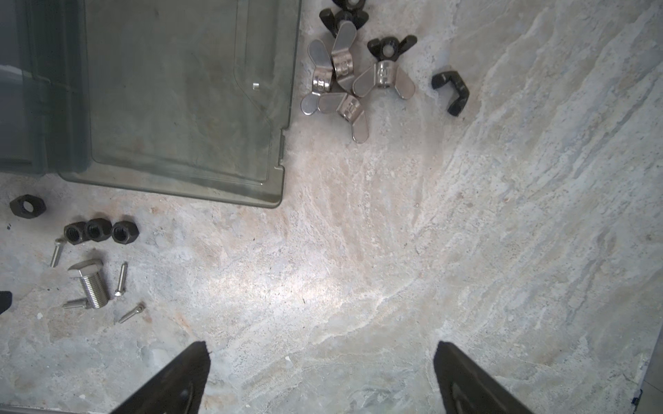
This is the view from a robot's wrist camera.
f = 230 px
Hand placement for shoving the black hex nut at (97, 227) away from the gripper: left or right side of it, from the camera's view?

right

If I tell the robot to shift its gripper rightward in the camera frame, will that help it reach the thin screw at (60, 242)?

no

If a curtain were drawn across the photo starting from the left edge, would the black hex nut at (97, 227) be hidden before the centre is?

yes

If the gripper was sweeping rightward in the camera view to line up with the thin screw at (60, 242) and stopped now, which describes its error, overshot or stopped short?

overshot

